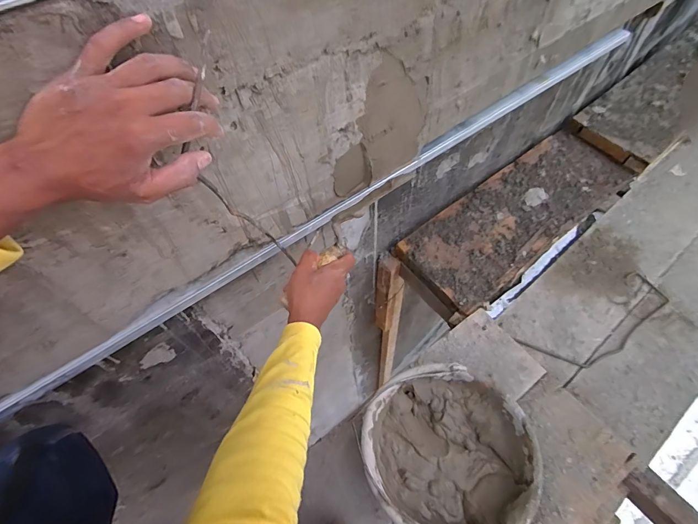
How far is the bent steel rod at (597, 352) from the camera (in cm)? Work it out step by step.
Opposite edges: (544, 354), (661, 290)
Real span ≈ 30.6 cm
Span in pixels = √((661 - 544)² + (354 - 290)²) = 133 px
Focal length ≈ 370 px
Depth = focal length × real span / span in pixels = 370 × 30.6 / 133 = 85.1 cm
